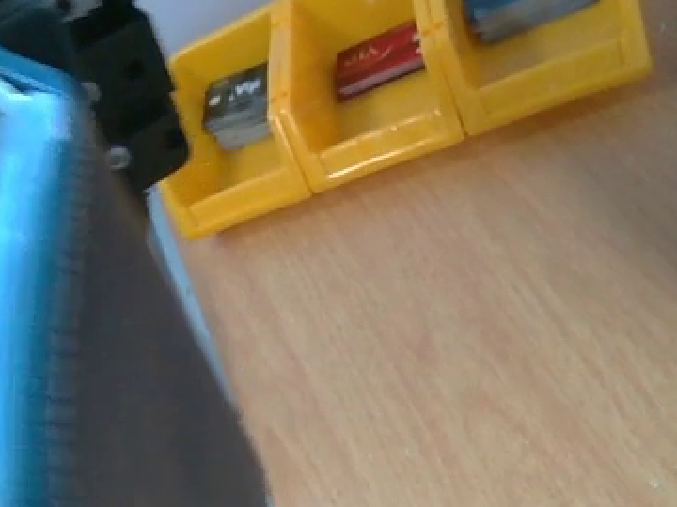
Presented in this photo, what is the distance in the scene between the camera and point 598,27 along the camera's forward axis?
0.558 meters

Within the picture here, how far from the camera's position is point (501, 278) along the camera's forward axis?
487 mm

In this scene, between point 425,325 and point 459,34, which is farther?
point 459,34

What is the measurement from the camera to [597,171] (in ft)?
1.631

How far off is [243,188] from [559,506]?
1.061 feet

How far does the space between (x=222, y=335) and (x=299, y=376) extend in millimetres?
86

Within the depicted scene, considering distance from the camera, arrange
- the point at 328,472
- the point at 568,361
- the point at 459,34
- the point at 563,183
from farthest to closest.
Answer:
the point at 459,34, the point at 563,183, the point at 328,472, the point at 568,361

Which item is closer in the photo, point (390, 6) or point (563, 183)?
point (563, 183)

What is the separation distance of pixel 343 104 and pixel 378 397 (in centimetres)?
27.1

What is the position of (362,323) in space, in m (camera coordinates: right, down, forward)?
(0.016, 0.049, 0.517)

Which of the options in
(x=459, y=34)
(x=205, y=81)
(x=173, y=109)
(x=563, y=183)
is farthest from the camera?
(x=205, y=81)

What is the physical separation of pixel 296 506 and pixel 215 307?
18.8 centimetres

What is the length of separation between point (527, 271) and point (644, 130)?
118 mm

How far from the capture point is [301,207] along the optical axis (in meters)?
0.604

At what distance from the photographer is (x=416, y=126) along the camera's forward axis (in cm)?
53.2

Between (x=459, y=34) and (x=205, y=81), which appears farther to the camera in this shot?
(x=205, y=81)

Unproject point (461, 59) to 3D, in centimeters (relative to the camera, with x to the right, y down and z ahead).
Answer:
(8.2, -13.1, 52.4)

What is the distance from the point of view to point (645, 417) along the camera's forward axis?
1.318 ft

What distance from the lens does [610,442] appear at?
403 mm

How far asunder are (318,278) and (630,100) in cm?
24.2

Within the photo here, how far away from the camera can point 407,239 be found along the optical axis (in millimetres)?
538

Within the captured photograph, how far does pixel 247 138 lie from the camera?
0.662 m

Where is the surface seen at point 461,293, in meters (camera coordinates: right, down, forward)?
(0.079, 0.027, 0.494)
